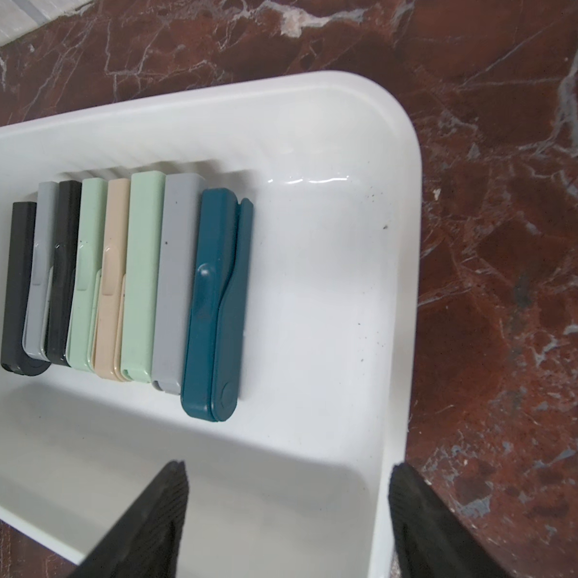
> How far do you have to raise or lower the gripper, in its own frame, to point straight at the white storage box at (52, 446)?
Down: 5.7 inches
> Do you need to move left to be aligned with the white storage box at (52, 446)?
Yep
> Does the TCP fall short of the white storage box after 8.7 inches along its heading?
Nope
